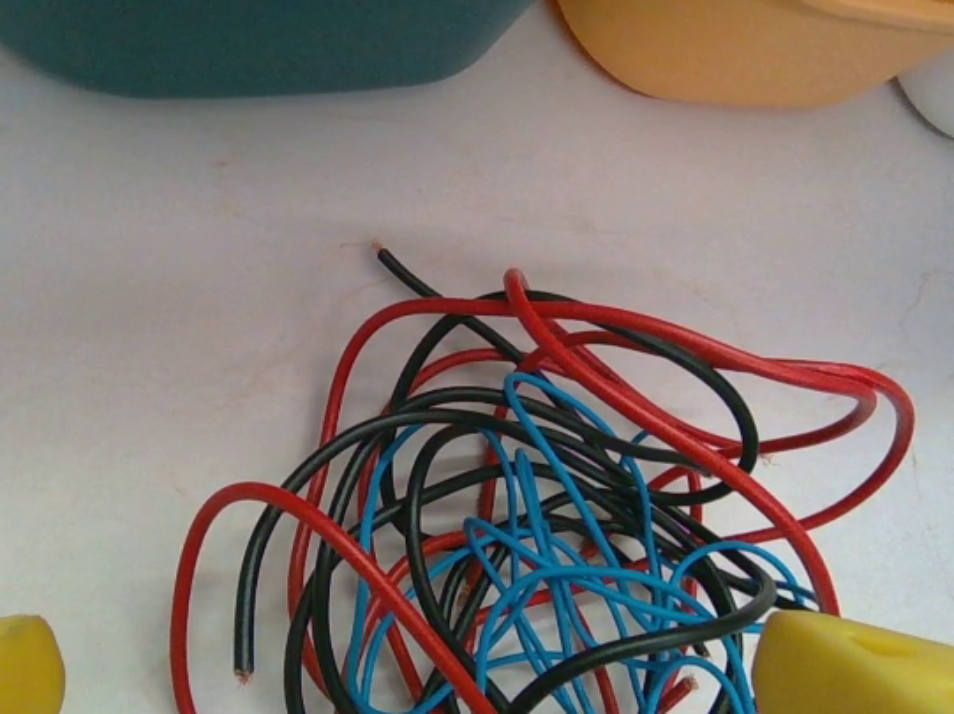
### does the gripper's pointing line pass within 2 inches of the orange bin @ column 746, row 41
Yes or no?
no

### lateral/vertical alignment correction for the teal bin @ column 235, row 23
1.3 inches to the left; 3.1 inches up

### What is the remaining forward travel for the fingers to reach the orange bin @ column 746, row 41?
roughly 5.6 inches

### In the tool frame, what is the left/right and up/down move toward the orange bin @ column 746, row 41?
3.7 inches to the right; 3.0 inches up

